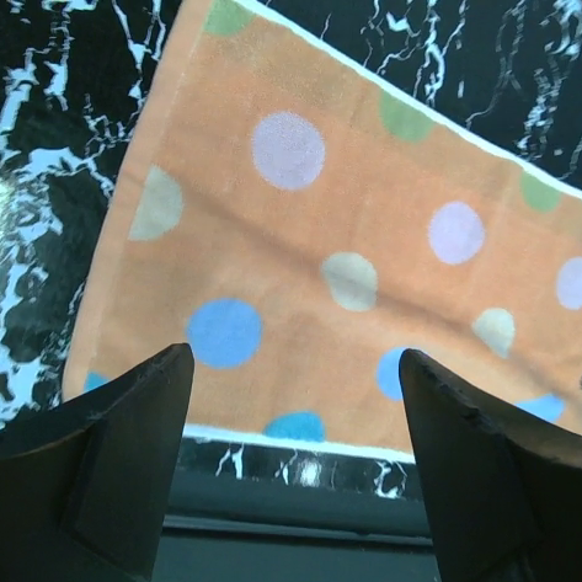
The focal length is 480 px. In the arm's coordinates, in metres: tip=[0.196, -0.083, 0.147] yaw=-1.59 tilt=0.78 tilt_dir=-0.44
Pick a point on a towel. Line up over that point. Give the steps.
Towel: at (306, 227)
Going straight down, the gripper lands at: (206, 294)
Error right in the image ≈ 0.062 m
Error up in the image ≈ 0.039 m
Image right, in the arm's axes = (cos(yaw), sin(yaw)) = (cos(-1.59), sin(-1.59)) = (-0.019, -1.000)
Image up, in the arm's axes = (-sin(yaw), cos(yaw)) = (1.000, -0.019)
Move = error right × image right + error up × image up = 0.062 × (-0.019, -1.000) + 0.039 × (1.000, -0.019) = (0.038, -0.063) m
New position = tip + move = (0.196, -0.083) + (0.038, -0.063) = (0.234, -0.146) m
Length of the move = √(0.038² + (-0.063)²) = 0.074 m
Already lined up (within 0.02 m)? 0.074 ≥ 0.02, so no
